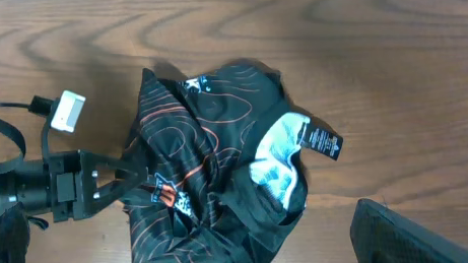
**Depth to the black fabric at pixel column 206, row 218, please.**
Somewhere near 383 mm.

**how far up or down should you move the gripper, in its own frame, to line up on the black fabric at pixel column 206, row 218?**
Move the gripper 206 mm down.

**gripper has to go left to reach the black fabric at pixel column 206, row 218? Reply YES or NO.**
NO

